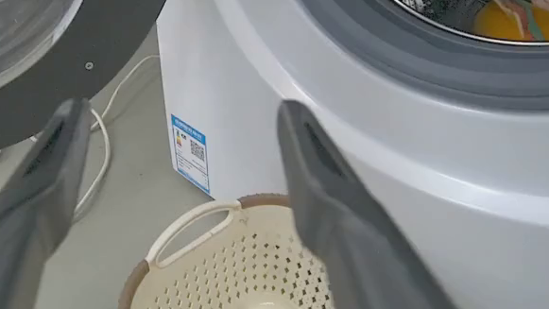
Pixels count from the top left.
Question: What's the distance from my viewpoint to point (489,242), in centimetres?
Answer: It's 40.9 cm away.

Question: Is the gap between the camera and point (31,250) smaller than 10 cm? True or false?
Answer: true

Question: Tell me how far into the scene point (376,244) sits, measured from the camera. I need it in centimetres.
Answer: The depth is 7.9 cm.

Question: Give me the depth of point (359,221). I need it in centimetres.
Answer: Looks like 8.1 cm.

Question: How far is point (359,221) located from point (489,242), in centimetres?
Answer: They're about 36.4 cm apart.

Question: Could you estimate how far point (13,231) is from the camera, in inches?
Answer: 2.8 in, roughly.

